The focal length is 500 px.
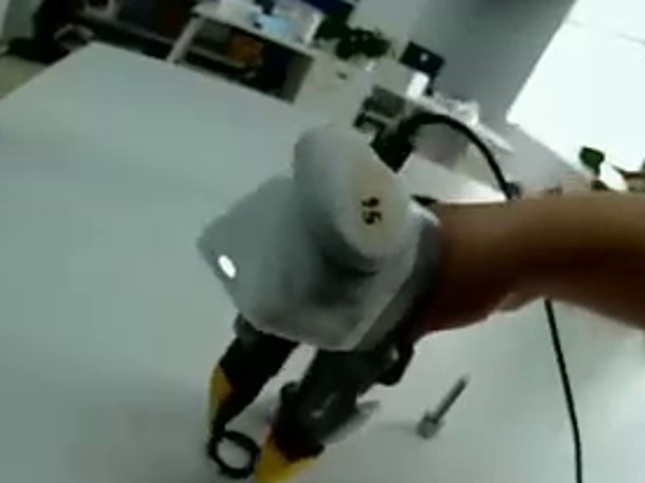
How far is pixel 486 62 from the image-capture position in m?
4.836

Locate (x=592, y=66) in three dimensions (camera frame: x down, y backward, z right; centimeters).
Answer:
(-149.3, -344.0, 214.0)

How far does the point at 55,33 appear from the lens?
3598 mm

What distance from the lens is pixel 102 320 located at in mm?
331

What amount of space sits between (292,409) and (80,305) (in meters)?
0.192

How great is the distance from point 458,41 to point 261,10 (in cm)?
299.4

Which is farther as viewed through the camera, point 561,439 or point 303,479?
point 561,439

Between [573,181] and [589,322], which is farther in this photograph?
[573,181]

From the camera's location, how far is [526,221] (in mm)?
213

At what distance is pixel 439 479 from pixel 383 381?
15.8cm

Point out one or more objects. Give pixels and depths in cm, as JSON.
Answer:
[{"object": "stud", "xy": [442, 411], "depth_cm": 36.3}, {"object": "washer", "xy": [226, 453], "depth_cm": 28.0}]

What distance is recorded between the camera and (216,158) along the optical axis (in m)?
0.693

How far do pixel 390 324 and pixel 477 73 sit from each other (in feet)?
17.484

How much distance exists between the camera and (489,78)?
474.3 cm

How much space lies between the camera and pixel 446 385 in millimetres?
442

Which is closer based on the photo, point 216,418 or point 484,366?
point 216,418

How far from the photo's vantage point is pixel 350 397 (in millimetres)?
226

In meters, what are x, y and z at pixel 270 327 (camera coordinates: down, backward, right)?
(0.030, -0.176, -0.019)
